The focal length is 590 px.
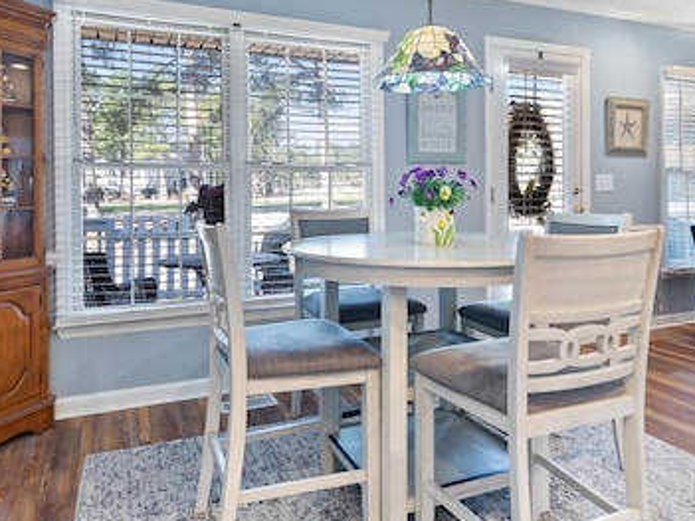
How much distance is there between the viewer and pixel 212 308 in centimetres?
200

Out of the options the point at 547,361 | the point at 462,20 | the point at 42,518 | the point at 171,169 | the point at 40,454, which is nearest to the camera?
the point at 547,361

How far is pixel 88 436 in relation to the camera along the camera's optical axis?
9.22 ft

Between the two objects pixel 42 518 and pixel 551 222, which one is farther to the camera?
pixel 551 222

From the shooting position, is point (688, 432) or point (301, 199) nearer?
point (688, 432)

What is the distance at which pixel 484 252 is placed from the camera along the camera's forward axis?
1988 millimetres

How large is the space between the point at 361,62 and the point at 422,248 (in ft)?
5.88

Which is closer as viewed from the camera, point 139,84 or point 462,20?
point 139,84

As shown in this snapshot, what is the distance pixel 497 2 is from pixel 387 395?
3132 millimetres

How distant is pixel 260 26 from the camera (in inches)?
125

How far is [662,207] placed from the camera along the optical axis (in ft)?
15.3

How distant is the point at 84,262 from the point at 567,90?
3424 millimetres

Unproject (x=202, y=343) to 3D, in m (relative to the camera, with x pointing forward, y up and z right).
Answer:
(3.31, -0.44, -0.78)

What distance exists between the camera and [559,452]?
2.59 metres

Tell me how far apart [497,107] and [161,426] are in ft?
9.31

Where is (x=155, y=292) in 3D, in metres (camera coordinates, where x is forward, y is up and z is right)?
(3.18, -0.15, -1.01)

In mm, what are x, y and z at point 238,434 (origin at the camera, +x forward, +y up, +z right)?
(1753, -484, -307)

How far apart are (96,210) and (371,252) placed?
5.52 ft

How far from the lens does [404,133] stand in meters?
3.66

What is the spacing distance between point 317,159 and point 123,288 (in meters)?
1.26

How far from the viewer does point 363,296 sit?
9.76ft

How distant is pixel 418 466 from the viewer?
1884 millimetres

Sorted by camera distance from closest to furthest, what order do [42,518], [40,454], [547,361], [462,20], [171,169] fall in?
[547,361]
[42,518]
[40,454]
[171,169]
[462,20]
